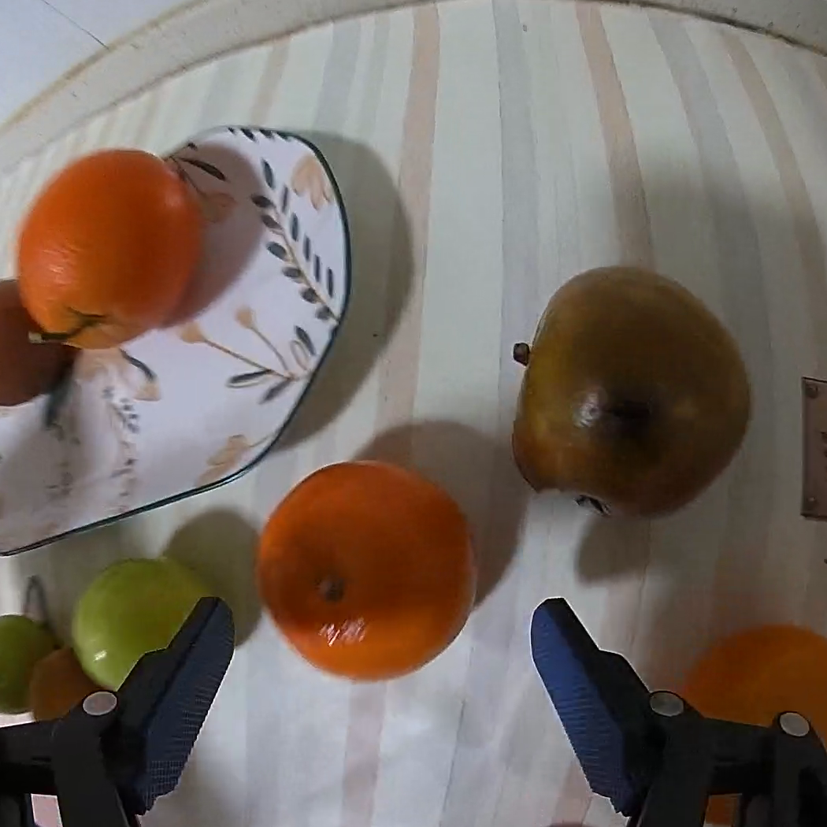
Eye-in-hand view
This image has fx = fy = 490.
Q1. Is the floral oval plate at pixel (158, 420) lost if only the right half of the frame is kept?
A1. Yes.

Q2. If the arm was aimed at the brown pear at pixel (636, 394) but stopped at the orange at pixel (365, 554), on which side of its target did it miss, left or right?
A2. Left.

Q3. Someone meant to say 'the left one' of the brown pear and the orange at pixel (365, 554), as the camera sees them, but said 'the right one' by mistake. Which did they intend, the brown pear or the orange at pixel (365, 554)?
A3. The orange.

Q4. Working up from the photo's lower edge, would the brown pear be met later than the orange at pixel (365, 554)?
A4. Yes.

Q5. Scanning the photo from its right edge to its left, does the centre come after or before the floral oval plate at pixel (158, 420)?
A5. Before.

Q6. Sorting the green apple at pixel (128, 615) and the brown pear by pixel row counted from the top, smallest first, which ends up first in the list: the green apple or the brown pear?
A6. The brown pear.

